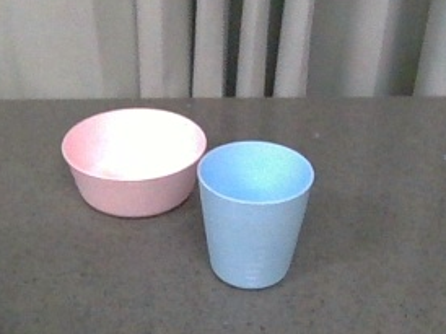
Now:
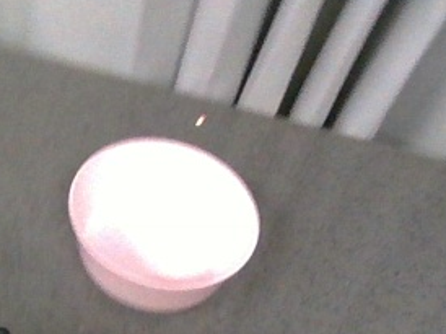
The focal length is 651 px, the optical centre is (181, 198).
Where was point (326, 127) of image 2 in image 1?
[267, 97]
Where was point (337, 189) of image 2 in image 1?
[280, 129]
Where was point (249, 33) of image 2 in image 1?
[181, 34]
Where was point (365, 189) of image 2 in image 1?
[304, 125]
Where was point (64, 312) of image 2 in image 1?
[76, 230]
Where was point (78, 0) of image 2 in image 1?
[50, 46]
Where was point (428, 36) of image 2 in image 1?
out of view
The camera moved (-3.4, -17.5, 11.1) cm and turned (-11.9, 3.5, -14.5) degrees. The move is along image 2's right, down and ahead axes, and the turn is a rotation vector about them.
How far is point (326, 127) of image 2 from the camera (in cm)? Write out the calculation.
In image 1: (267, 97)
Lens distortion: small
Without the rotation = (267, 97) rotated by (11.9, -3.5, 14.5) degrees = (272, -24)
Shift in y = -24 - 127 = -151 px
Pixels from centre = -24 - 198 = -222 px
Depth = (focal length × move down - pixels from centre × move ahead) / shift = (651 × (-17.5) - (-222) × 11.1) / (-151) = (-11392.5 - (-2464.2)) / (-151) = -8928.3 / (-151) = 59.1 cm
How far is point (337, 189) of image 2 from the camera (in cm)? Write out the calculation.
In image 1: (280, 129)
Lens distortion: small
Without the rotation = (280, 129) rotated by (11.9, -3.5, 14.5) degrees = (275, 13)
Shift in y = 13 - 189 = -176 px
Pixels from centre = 13 - 198 = -185 px
Depth = (focal length × move down - pixels from centre × move ahead) / shift = (651 × (-17.5) - (-185) × 11.1) / (-176) = (-11392.5 - (-2053.5)) / (-176) = -9339 / (-176) = 53.1 cm
